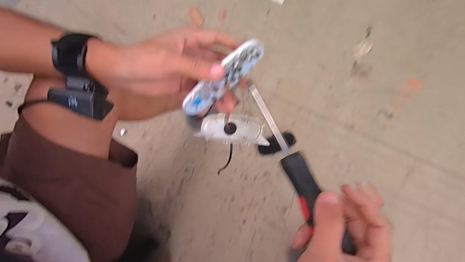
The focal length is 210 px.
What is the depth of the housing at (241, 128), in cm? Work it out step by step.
Opposite edges: (194, 135), (267, 140)
True size ≈ 13.6 cm
Apparent size = √((267 − 194)² + (140 − 135)²) = 73 px
Depth = focal length × true size / apparent size = 210 × 13.6 / 73 = 39.1 cm
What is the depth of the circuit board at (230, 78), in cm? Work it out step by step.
Opposite edges: (184, 114), (260, 42)
True size ≈ 12.2 cm
Apparent size = √((260 − 184)² + (114 − 42)²) = 105 px
Depth = focal length × true size / apparent size = 210 × 12.2 / 105 = 24.4 cm
